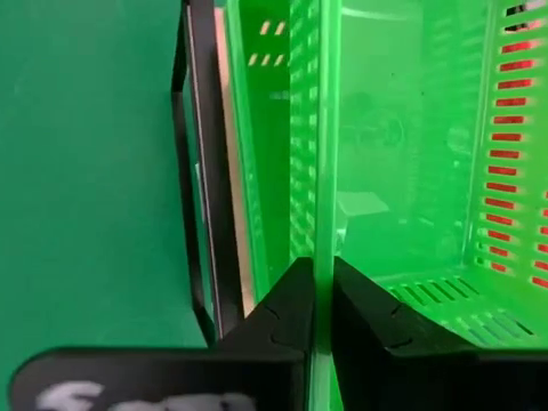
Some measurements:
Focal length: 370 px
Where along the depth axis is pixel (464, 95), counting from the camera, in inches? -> Roughly 7.9in.
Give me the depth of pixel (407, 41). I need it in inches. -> Roughly 7.5in.
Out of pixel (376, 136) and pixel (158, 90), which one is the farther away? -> Pixel (158, 90).
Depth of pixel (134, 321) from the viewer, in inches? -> Roughly 12.6in.
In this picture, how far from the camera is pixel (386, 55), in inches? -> Roughly 7.4in.
